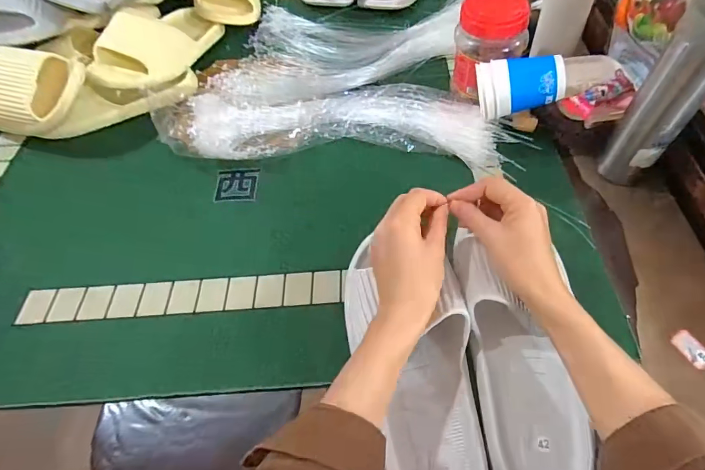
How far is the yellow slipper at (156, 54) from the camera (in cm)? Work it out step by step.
Edges: (94, 42), (216, 42)
Real span parallel to the image plane ≈ 18.7 cm
Span in the image = 216 - 94 = 122 px
Focal length ≈ 410 px
Distance = focal length × real span / span in the image = 410 × 18.7 / 122 = 62.8 cm
